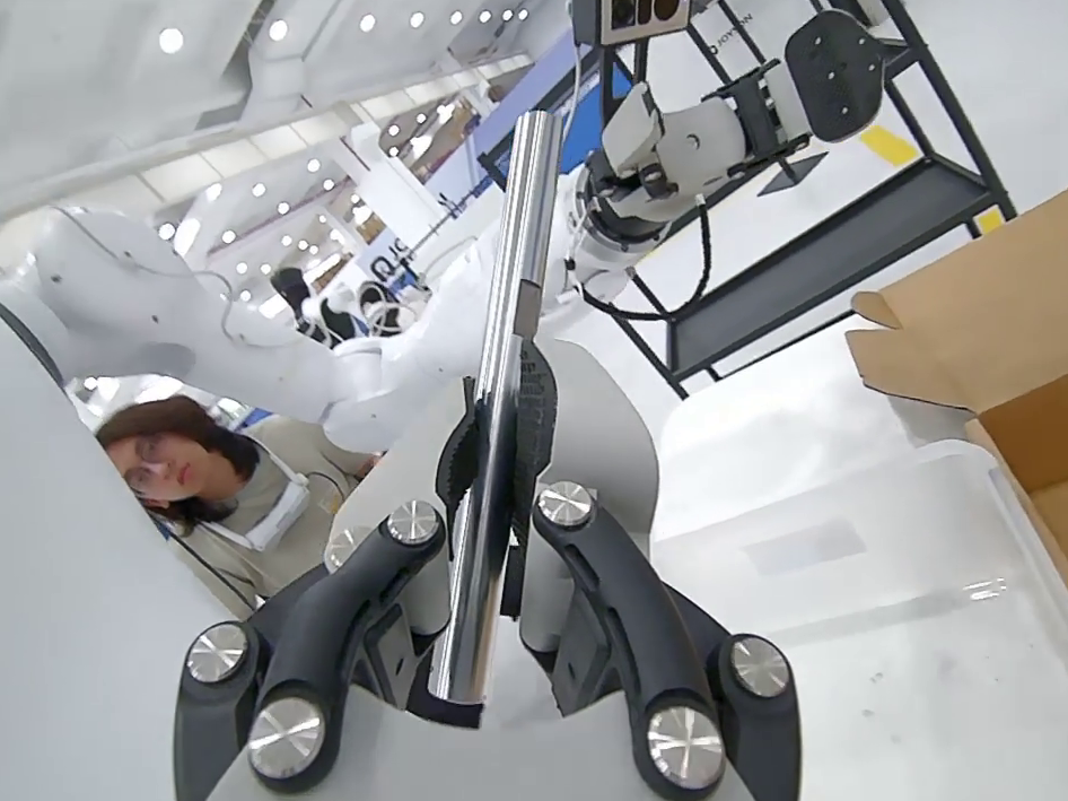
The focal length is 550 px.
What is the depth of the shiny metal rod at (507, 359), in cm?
12.6
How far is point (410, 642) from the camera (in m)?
0.088
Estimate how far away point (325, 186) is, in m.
5.171
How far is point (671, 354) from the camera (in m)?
1.551
